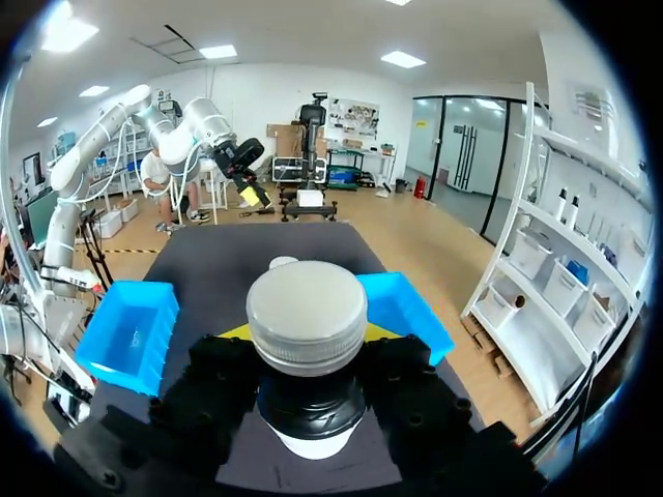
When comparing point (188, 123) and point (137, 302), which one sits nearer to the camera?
point (137, 302)

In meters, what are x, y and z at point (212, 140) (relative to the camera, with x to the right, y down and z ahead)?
(-0.256, -0.246, 0.446)

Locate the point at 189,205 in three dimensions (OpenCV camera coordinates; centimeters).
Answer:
(-162.7, -45.4, 238.4)

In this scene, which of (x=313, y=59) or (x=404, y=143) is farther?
(x=404, y=143)

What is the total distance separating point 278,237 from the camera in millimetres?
720

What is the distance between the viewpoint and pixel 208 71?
2.908 metres

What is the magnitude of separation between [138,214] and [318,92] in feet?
10.166

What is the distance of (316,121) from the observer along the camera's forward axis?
88.84 inches

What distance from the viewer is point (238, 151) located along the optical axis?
45.9cm

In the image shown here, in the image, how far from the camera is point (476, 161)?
2747 mm

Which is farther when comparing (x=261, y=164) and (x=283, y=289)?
(x=261, y=164)

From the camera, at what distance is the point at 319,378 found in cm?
7.7

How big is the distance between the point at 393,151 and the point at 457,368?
4.375 m

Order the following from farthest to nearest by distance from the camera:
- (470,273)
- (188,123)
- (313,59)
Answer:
(313,59) → (470,273) → (188,123)

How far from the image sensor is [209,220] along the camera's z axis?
2.452m

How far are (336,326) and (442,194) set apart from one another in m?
4.415

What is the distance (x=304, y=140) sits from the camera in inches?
96.34

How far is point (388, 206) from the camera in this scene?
3.401 meters

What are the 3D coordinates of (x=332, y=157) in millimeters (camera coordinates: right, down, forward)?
(261, -1651, 4099)

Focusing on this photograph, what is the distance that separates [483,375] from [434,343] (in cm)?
118.0

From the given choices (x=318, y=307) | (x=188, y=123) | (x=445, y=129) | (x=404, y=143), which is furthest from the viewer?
(x=404, y=143)

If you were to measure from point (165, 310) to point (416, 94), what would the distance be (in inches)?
214.76

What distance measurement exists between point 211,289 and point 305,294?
1.560 ft
